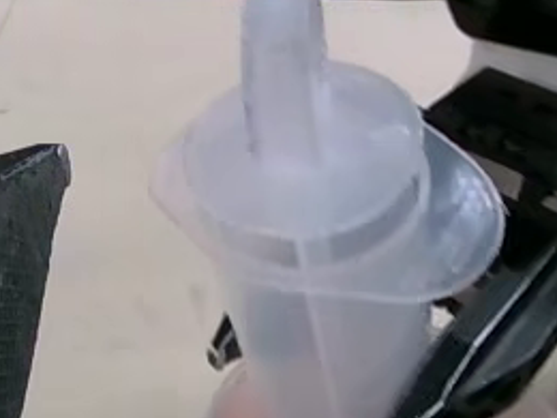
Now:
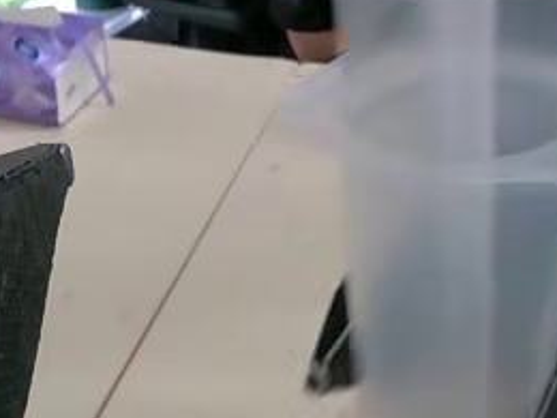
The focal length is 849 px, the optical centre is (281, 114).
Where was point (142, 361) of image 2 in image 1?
out of view
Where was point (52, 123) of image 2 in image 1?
out of view
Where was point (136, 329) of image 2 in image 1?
out of view
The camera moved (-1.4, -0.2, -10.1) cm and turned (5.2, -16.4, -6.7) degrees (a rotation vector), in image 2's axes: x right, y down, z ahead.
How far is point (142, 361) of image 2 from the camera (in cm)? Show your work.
Match in image 1: out of view, so can't triangulate
Depth: about 43.5 cm
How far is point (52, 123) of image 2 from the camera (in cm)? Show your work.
Match in image 1: out of view, so can't triangulate
Depth: about 65.2 cm
